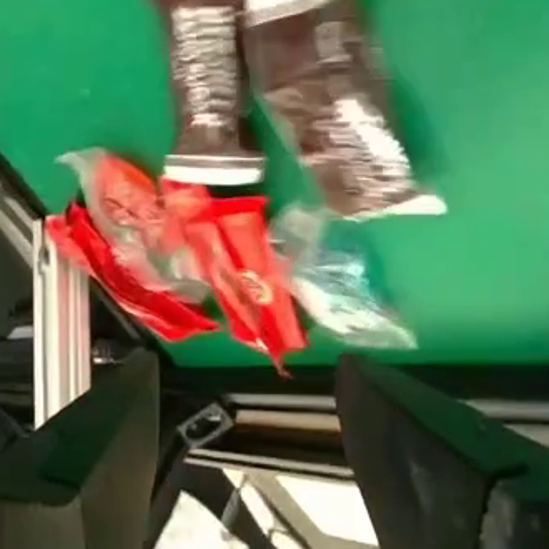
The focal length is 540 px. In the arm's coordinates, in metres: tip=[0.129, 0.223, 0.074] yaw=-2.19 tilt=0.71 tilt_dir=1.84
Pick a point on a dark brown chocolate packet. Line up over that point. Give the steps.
Dark brown chocolate packet: pixel (313, 67)
Where the gripper would land: (363, 179)
Offset right in the image ≈ -0.019 m
Offset up in the image ≈ 0.027 m
Image right, in the arm's axes = (cos(yaw), sin(yaw)) = (cos(-2.19), sin(-2.19)) = (-0.580, -0.814)
Image up, in the arm's axes = (-sin(yaw), cos(yaw)) = (0.814, -0.580)
Move = offset right × image right + offset up × image up = -0.019 × (-0.580, -0.814) + 0.027 × (0.814, -0.580) = (0.033, 0.000) m
Goal = tip + move = (0.129, 0.223) + (0.033, 0.000) = (0.162, 0.223) m
Length of the move = √(0.033² + 0.000²) = 0.033 m
Lined up already (within 0.02 m)? 0.033 ≥ 0.02, so no
